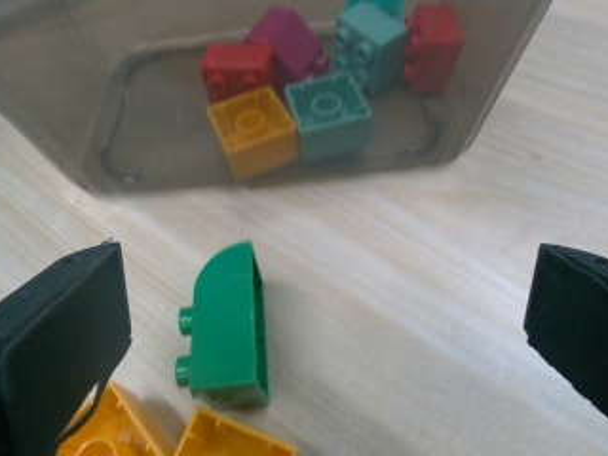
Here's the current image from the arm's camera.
The estimated depth of the green curved brick at pixel (228, 329) from the camera is 124 millimetres.
The image puts point (555, 124) at a depth of 210 millimetres.
Point (94, 270) appears at a camera distance of 72 millimetres.
The camera sees point (266, 130) at a depth of 161 millimetres.
In this image, the depth of point (346, 147) is roughly 175 millimetres.
Seen from the camera, point (149, 139) lies at a depth of 161 millimetres.
